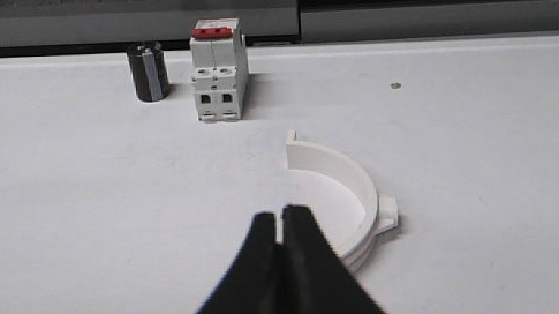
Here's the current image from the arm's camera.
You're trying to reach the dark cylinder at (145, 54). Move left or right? left
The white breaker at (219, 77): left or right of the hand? left
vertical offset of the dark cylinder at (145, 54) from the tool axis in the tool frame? 6.3cm down
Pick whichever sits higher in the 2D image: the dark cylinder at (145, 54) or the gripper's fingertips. the dark cylinder at (145, 54)
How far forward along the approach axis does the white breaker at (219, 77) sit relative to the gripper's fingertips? roughly 32.6cm
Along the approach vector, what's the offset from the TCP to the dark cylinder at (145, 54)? roughly 36.6cm
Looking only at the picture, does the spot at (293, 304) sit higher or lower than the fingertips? lower
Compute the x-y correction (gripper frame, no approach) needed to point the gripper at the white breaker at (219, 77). 5.0cm to the left, 7.0cm down
